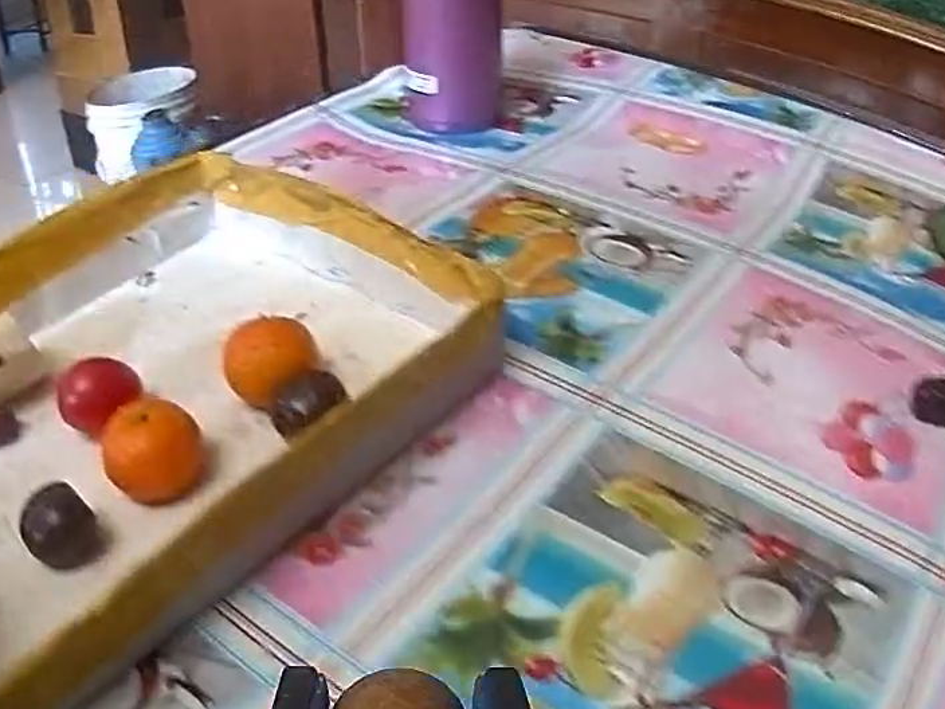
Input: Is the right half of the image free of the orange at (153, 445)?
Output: Yes
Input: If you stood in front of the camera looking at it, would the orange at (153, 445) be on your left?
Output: No
